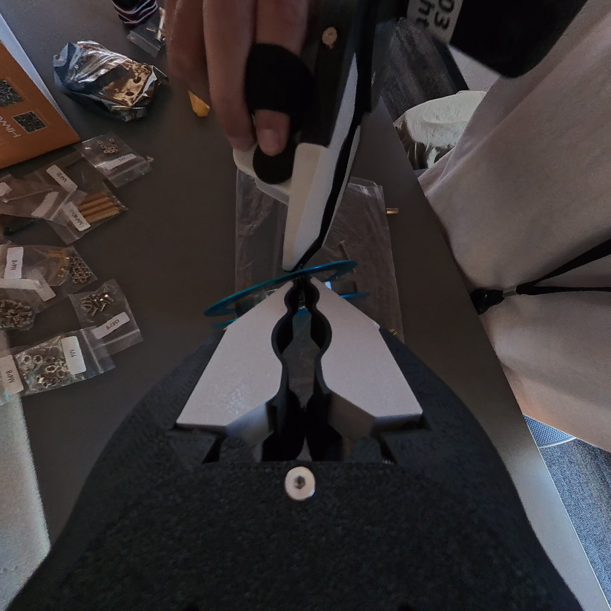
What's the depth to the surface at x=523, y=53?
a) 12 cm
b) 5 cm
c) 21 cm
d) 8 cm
a) 12 cm
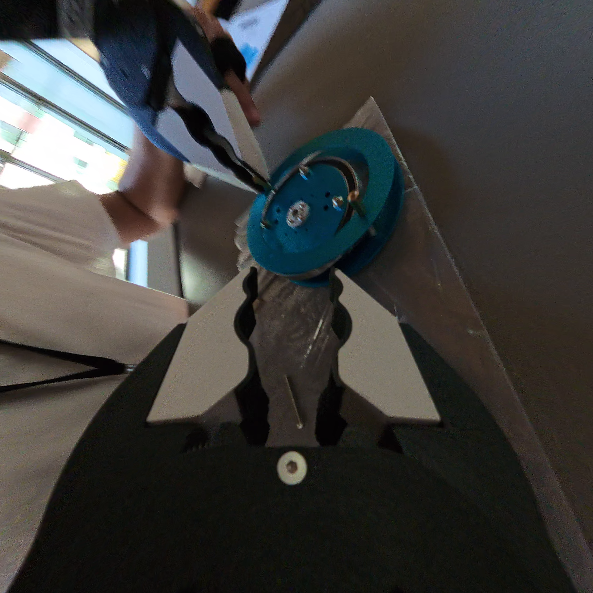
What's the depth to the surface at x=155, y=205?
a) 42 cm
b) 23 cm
a) 42 cm
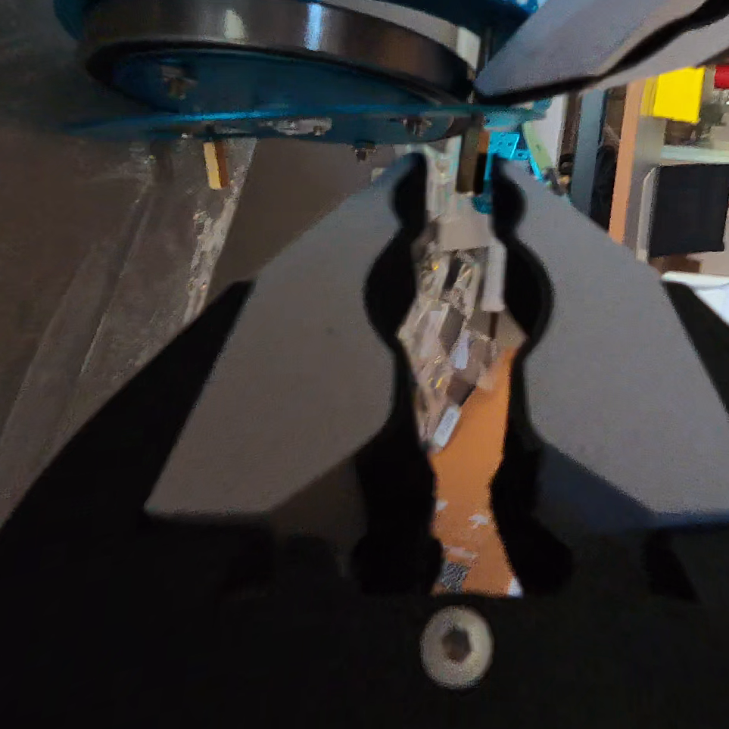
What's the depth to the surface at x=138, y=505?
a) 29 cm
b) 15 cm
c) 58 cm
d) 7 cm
d) 7 cm
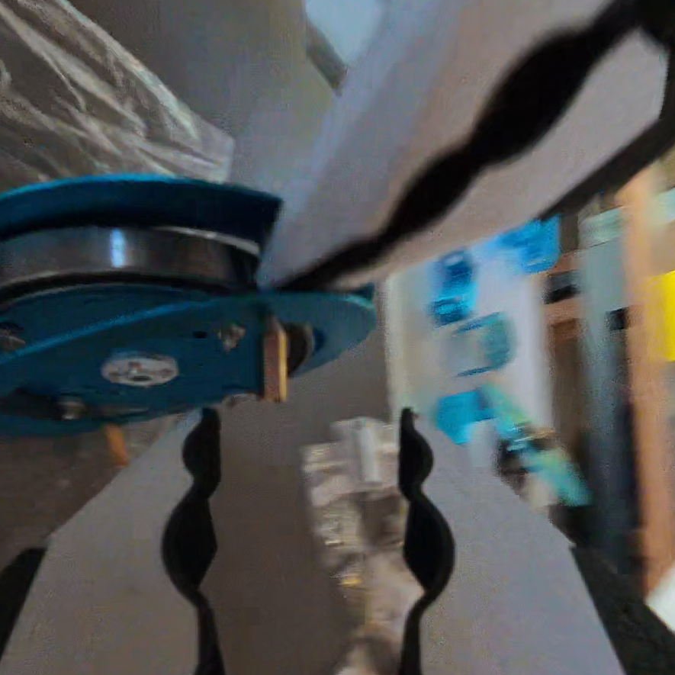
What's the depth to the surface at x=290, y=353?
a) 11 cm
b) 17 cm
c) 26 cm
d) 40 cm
b) 17 cm
